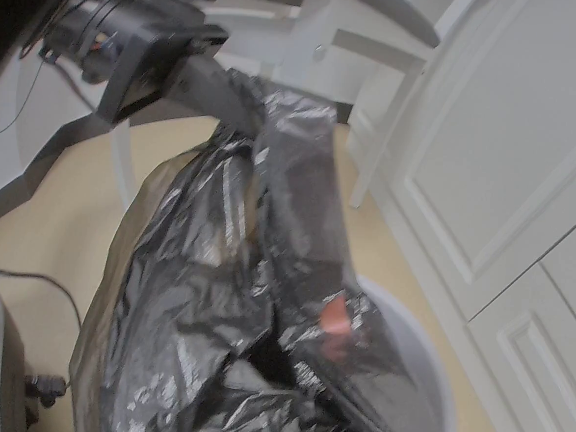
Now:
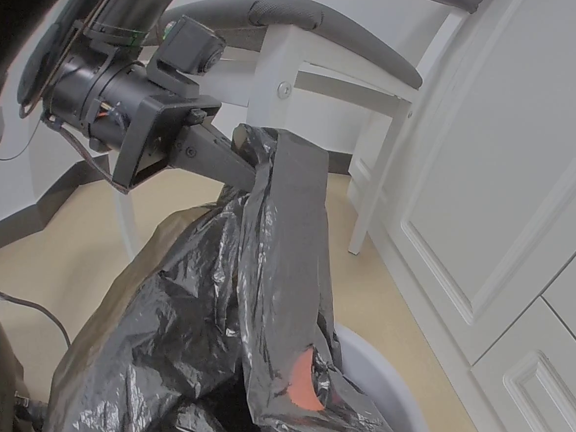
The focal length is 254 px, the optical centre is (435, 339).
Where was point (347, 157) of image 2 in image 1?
[348, 107]
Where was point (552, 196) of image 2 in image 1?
[558, 172]
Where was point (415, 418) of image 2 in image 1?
[435, 361]
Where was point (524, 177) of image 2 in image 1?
[534, 150]
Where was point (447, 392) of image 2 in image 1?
[443, 345]
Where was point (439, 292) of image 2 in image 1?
[441, 250]
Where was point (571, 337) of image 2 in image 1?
[562, 302]
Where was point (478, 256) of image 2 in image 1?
[482, 219]
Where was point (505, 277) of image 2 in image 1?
[507, 241]
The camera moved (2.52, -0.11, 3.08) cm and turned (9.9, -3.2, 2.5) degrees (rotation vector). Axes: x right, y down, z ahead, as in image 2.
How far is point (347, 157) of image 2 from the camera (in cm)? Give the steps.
Match in image 1: (348, 107)
Lens distortion: too large to triangulate
Estimated depth ≈ 86.8 cm
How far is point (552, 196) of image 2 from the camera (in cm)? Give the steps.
Match in image 1: (558, 172)
Lens distortion: too large to triangulate
Estimated depth ≈ 27.1 cm
